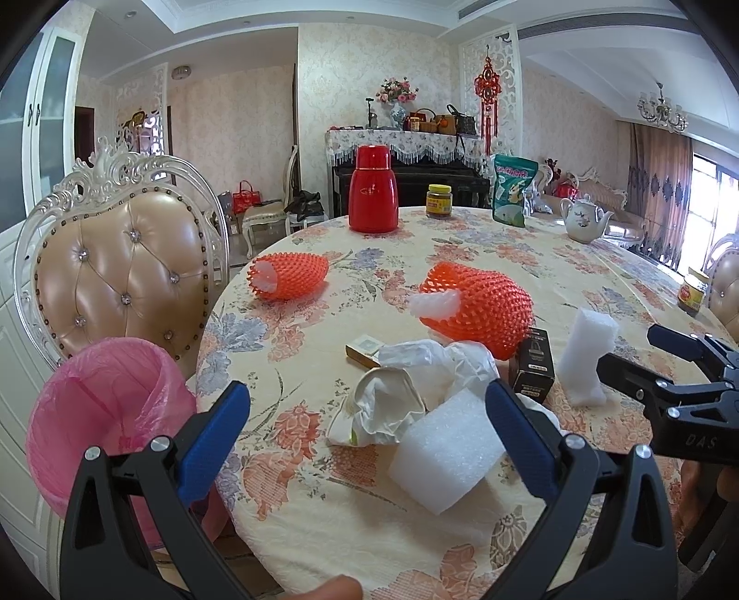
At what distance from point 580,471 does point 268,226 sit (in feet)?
10.49

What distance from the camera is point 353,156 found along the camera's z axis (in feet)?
7.45

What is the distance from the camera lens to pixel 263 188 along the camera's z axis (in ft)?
11.78

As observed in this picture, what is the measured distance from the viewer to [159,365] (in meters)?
0.25

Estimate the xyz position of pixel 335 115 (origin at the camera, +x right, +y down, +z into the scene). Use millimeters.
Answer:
(-319, -1829, 2319)

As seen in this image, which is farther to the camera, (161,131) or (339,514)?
(161,131)

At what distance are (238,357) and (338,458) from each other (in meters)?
0.18

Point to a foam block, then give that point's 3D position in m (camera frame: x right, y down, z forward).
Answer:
[446, 454], at (0.043, 0.082, 0.135)

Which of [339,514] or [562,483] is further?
[339,514]

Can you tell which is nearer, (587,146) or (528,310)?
(528,310)

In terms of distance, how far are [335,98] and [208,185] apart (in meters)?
2.44

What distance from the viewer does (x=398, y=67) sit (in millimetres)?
2182

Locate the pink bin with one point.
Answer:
(99, 415)

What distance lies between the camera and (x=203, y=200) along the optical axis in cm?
53.2

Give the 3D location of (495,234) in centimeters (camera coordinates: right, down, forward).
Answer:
(37.2, -20.2, 75.9)

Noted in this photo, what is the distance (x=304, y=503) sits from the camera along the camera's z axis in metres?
0.17

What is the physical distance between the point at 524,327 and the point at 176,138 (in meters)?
4.54

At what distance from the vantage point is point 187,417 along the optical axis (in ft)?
0.69

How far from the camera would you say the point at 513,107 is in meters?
1.87
